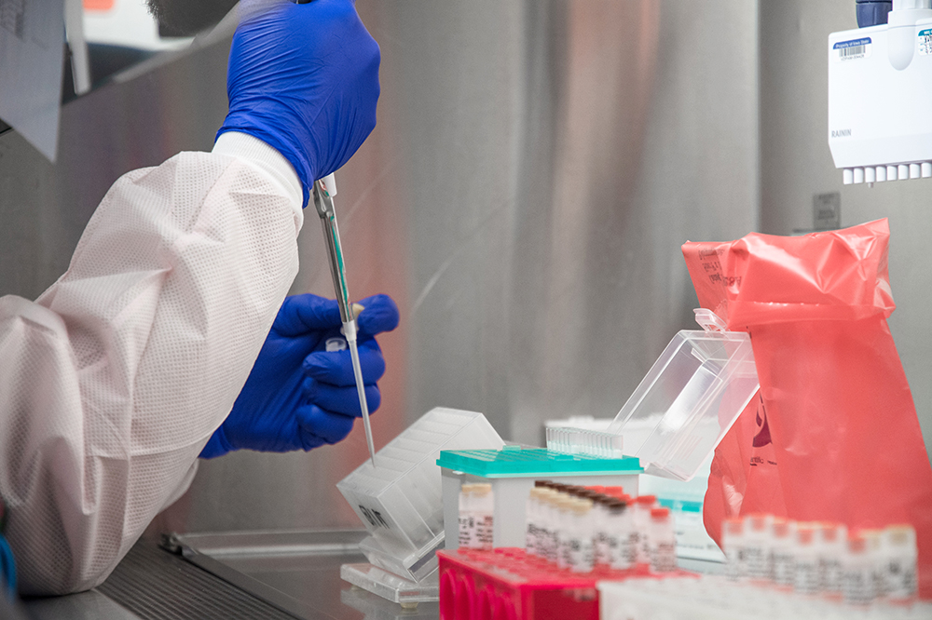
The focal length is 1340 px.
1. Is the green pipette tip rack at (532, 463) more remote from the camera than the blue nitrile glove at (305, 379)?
No.
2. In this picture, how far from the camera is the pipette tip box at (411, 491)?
Looks like 81.7 centimetres.
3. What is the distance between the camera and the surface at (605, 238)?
112.0 centimetres, roughly.
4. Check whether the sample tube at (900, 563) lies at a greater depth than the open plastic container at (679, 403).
No.
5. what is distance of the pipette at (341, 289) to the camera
The depth is 88.0 centimetres.
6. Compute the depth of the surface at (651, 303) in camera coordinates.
Maybe 112.7 centimetres.
